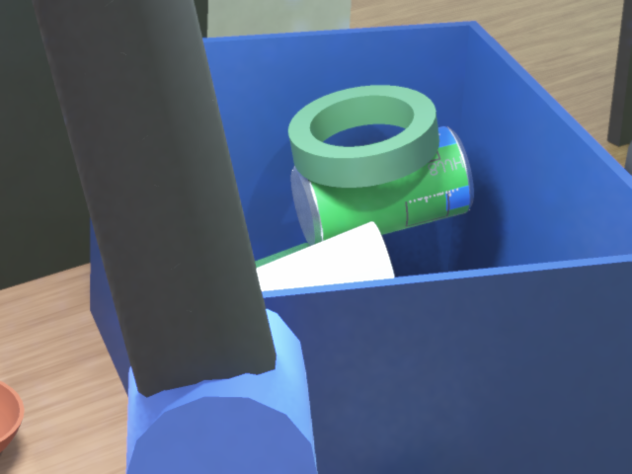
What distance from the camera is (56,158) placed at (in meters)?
2.00

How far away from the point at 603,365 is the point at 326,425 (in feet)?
0.59

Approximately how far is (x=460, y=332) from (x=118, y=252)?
0.915 feet

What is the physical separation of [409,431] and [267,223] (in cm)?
39.6

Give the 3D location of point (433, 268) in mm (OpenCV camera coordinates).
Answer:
(94, 25, 1756)

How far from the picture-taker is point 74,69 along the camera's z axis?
3.474 feet

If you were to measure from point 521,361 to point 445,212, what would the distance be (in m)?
0.28

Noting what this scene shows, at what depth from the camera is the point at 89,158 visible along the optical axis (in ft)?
3.56

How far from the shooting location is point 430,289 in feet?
4.23

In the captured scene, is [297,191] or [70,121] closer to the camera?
[70,121]

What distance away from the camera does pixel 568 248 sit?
4.997 ft

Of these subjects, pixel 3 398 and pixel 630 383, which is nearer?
pixel 630 383

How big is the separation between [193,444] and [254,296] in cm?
8.3

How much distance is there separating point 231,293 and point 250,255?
2.8cm

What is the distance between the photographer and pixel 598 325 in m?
1.34

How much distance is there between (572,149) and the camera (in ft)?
4.92

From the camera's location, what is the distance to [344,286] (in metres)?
1.27

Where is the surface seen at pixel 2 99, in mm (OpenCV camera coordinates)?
(-278, -122, 1934)

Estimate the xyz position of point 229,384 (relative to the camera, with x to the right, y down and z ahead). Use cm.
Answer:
(-4.5, 7.6, 113.0)

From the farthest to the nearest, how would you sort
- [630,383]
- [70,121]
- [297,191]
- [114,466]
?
[297,191], [114,466], [630,383], [70,121]

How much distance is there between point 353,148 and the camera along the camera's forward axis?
1.54m

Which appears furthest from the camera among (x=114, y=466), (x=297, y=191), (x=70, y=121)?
(x=297, y=191)
